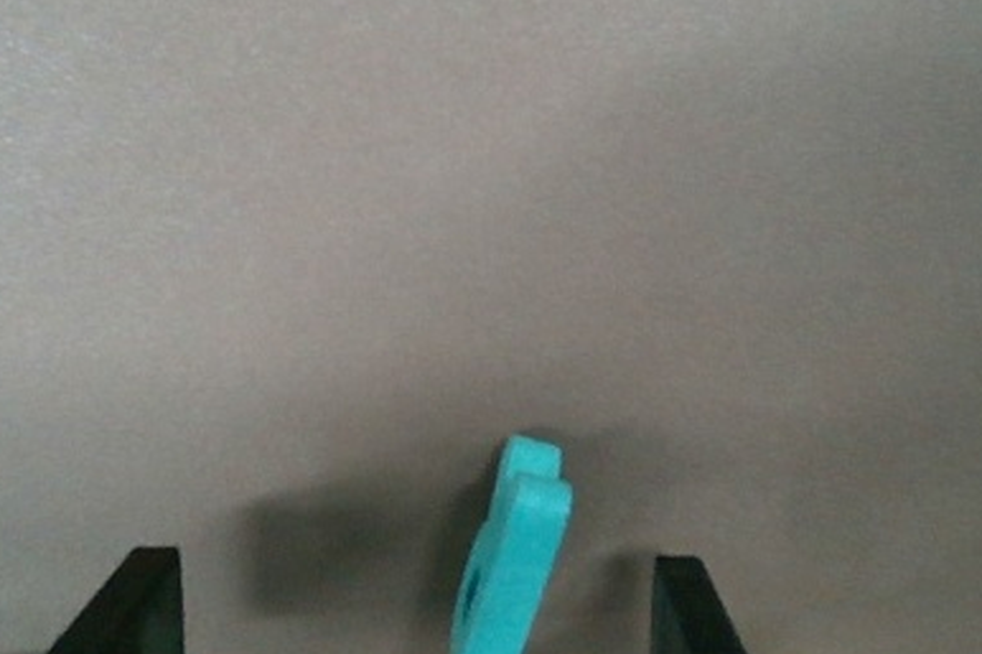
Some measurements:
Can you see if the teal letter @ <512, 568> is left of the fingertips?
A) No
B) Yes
A
